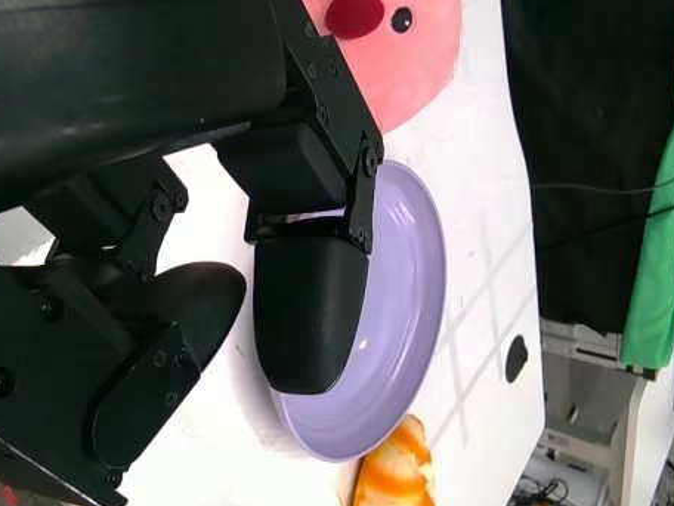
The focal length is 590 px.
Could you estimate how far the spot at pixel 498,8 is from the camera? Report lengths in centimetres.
54.4 centimetres

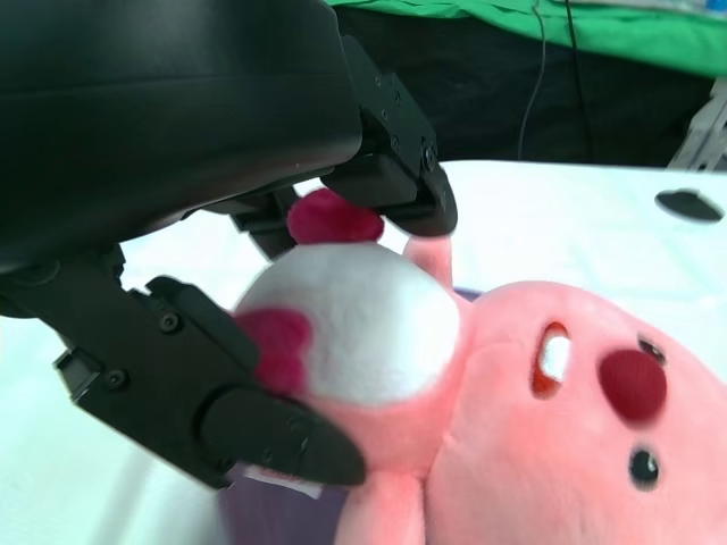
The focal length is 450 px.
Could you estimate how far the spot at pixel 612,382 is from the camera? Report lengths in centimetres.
14.1 centimetres

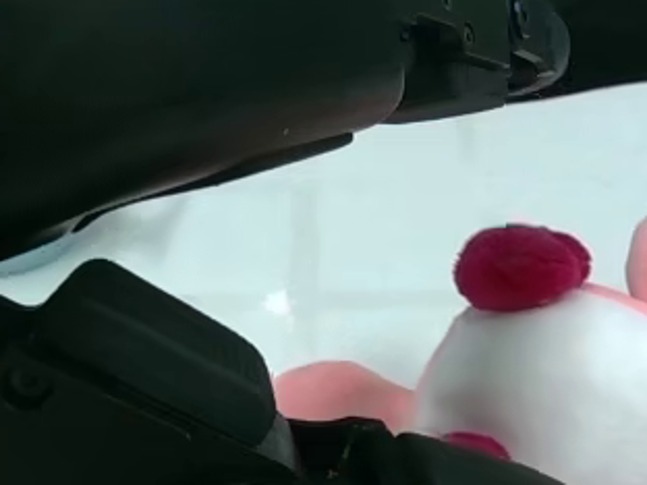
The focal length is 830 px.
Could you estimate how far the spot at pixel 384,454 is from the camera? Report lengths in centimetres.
10.5 centimetres

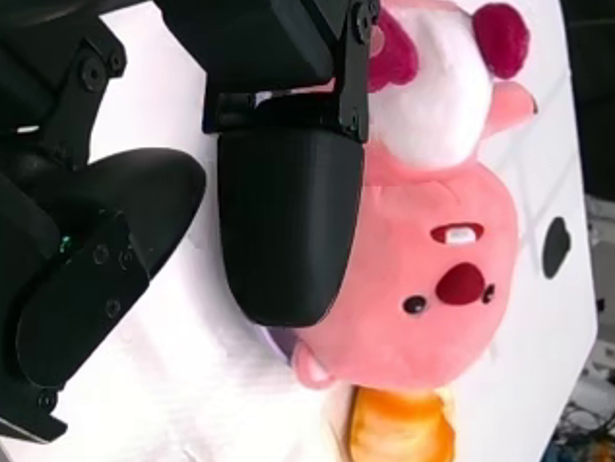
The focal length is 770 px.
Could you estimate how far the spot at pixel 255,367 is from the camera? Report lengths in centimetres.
40.2 centimetres

